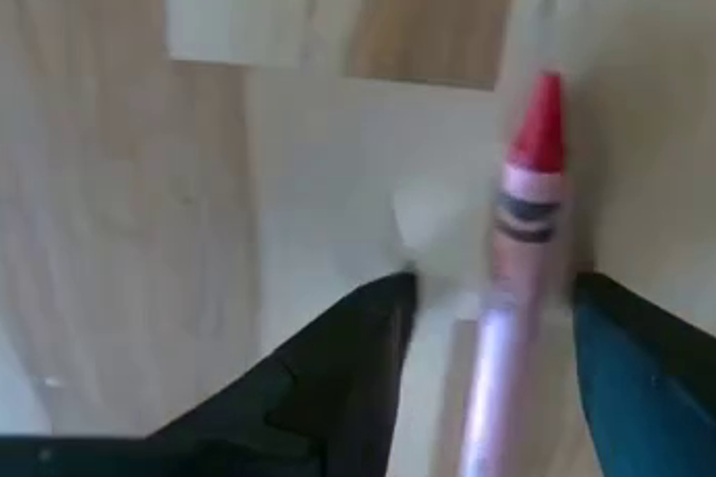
Q1. How far do the arm's fingertips sit from the pink-red crayon at <503, 310> in mm? Leave out the unit.
A1. 8

